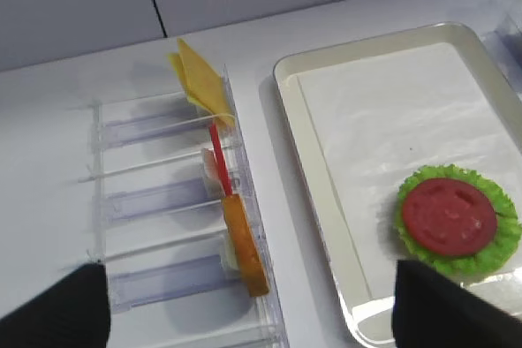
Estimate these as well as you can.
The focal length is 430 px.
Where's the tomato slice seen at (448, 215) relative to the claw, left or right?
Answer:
right
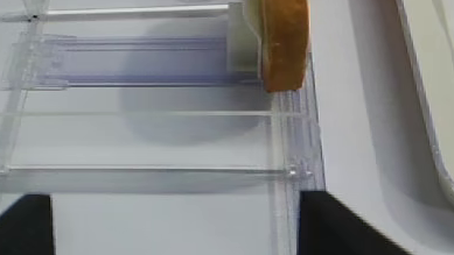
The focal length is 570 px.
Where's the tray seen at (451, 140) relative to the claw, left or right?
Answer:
right
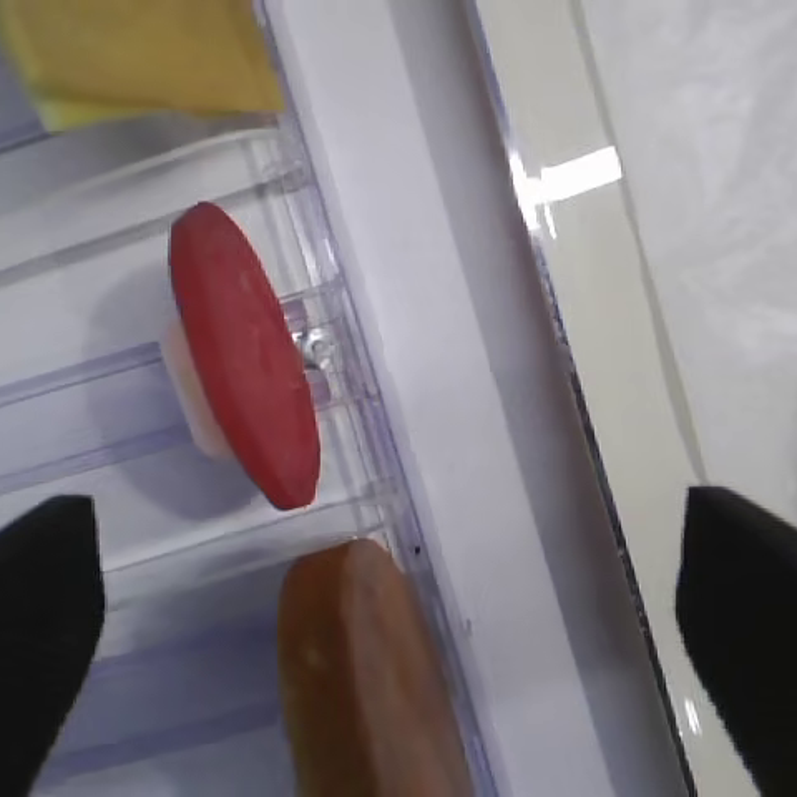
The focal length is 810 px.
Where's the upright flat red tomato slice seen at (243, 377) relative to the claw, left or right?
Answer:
left
